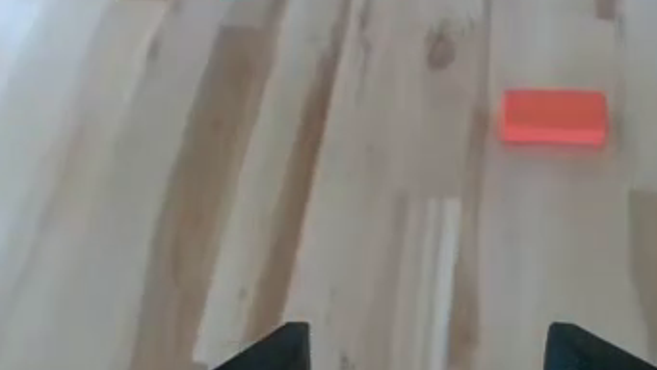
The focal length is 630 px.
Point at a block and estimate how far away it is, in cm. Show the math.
Pixel: (551, 116)
Edge pixels: (501, 116), (607, 120)
Apparent span = sqrt((607 - 501)^2 + (120 - 116)^2) = 106 px
Real span ≈ 6.1 cm
Distance from the camera = focal length * real span / apparent span = 630 * 6.1 / 106 = 36.3 cm
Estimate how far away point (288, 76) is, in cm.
40.6
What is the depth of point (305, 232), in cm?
35.9
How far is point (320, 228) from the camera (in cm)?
35.9
